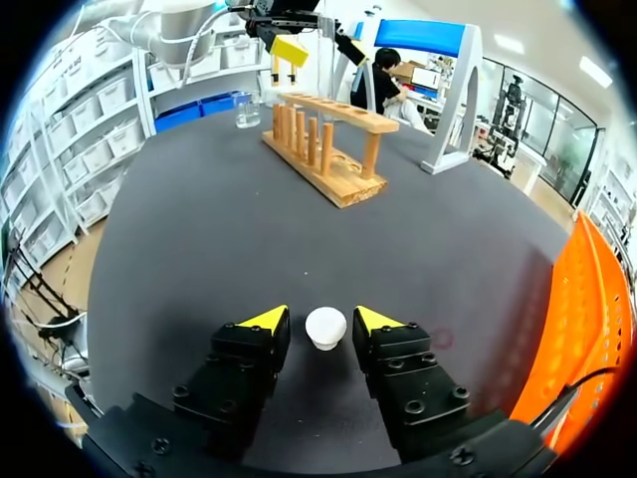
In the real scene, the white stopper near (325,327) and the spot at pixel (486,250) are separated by 19 cm, point to point.
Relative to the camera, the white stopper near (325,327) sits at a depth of 10 cm.
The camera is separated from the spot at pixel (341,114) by 19 cm.
